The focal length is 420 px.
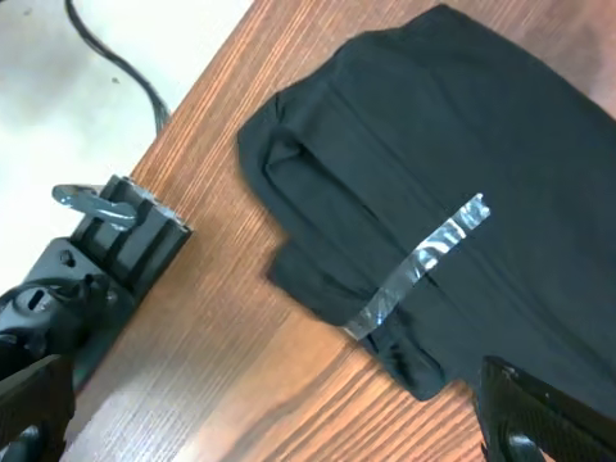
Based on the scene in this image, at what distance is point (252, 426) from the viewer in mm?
277

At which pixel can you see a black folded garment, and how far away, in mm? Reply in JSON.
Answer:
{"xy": [507, 167], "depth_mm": 229}

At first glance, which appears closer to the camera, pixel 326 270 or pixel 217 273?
pixel 326 270

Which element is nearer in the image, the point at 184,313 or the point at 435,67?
the point at 435,67

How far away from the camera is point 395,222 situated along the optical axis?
0.739 feet

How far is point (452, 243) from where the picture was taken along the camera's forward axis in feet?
0.745

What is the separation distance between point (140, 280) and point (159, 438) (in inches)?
4.53

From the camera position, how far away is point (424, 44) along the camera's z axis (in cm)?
23.1

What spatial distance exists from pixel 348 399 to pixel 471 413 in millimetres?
77

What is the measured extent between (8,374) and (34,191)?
2.110ft

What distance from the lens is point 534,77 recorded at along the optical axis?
231mm

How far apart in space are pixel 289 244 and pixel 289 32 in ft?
0.447

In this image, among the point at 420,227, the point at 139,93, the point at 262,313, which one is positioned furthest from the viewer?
the point at 139,93

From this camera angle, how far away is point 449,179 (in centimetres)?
22.8

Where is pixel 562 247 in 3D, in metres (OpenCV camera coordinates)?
(0.134, 0.009, 0.229)

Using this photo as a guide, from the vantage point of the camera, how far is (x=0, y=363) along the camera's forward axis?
233 mm

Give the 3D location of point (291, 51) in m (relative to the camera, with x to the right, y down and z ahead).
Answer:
(-0.011, -0.114, 0.265)

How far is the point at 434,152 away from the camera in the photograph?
227 mm
